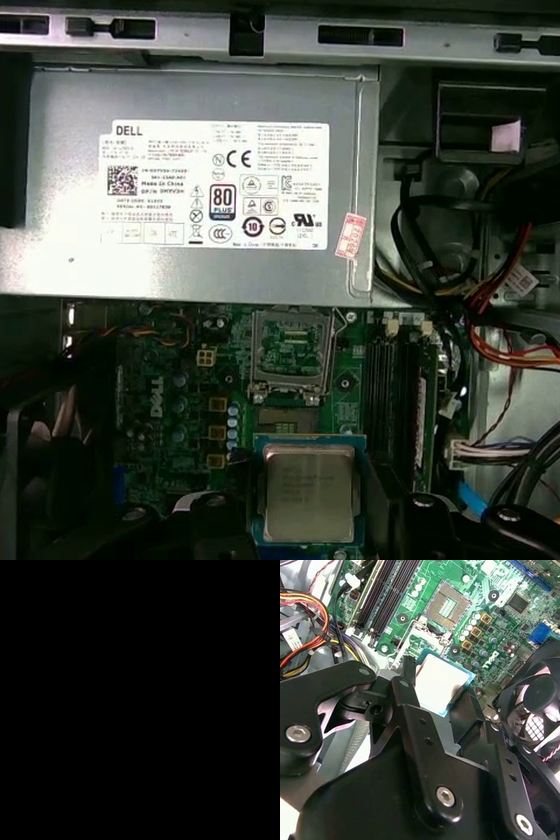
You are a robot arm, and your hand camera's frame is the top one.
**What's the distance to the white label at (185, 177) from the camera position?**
6.1 inches

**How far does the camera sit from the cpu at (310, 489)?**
5.9 inches

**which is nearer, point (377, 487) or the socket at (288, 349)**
point (377, 487)

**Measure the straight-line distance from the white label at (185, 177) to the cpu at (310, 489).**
4.4 inches

